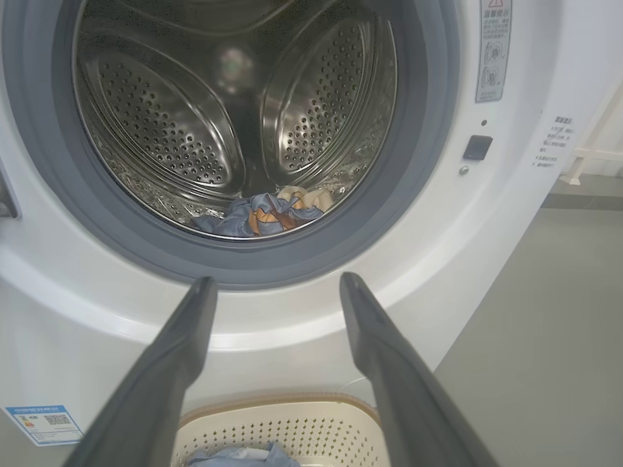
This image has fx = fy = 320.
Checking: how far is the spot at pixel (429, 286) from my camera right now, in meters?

0.364 m

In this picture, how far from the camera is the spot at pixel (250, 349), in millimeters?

355 mm

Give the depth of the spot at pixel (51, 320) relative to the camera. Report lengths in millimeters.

263 mm

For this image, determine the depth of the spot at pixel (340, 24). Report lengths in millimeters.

494 mm

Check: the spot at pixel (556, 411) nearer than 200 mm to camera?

no

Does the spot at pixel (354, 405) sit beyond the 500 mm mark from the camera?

no

